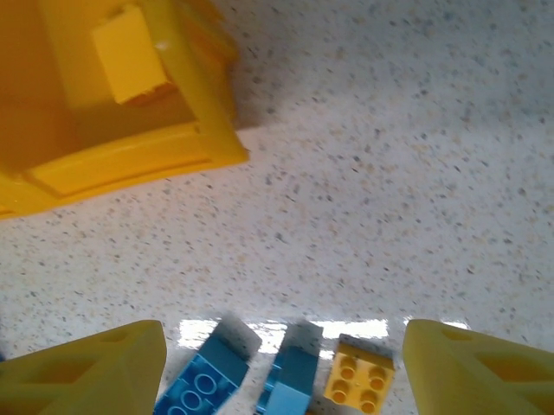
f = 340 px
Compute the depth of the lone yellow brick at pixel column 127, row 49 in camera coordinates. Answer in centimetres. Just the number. 16.8
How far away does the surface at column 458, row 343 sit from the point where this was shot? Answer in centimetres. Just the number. 7.4
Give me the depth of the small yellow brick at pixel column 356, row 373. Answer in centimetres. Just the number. 18.4
